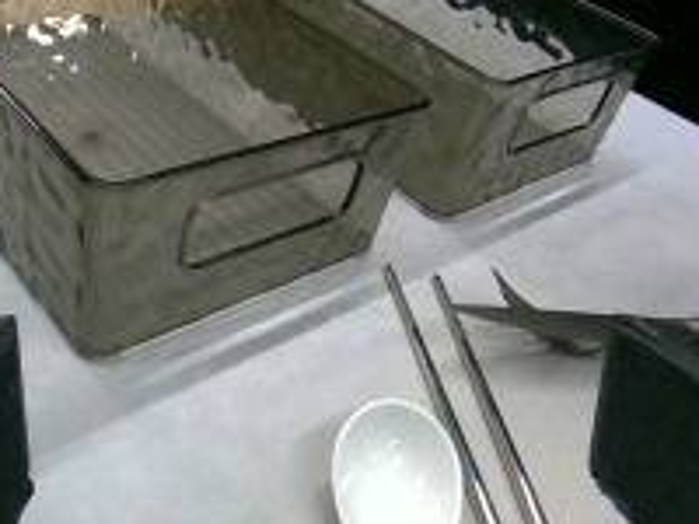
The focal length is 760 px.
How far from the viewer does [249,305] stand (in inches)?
11.97

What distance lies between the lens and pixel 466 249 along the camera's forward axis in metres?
0.376

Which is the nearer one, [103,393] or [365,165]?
[103,393]

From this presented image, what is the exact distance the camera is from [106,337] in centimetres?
25.5

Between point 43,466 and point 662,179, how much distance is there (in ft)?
1.324

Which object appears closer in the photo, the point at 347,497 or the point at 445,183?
the point at 347,497

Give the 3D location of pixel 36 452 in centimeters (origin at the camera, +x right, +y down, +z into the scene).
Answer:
(-9.8, 6.0, 22.6)

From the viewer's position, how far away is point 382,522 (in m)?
0.243

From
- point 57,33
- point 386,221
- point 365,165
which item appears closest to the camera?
point 365,165

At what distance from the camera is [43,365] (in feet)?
0.829

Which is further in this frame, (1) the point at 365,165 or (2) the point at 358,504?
(1) the point at 365,165

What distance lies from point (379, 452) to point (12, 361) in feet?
0.594

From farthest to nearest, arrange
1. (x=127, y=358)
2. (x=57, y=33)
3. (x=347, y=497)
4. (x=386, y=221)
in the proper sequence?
(x=57, y=33), (x=386, y=221), (x=127, y=358), (x=347, y=497)

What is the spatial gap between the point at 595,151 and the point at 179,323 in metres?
0.305

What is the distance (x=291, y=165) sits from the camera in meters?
0.266

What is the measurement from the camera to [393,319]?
0.322m

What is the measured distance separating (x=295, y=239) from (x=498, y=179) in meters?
0.142

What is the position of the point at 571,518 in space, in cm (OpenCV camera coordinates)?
(7.5, 8.8, 26.4)

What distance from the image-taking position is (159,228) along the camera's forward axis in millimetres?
239

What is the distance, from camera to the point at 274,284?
12.25 inches

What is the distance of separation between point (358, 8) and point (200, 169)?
7.17 inches

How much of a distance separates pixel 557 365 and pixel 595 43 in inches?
8.92

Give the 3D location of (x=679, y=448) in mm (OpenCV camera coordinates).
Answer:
(35, 20, 84)
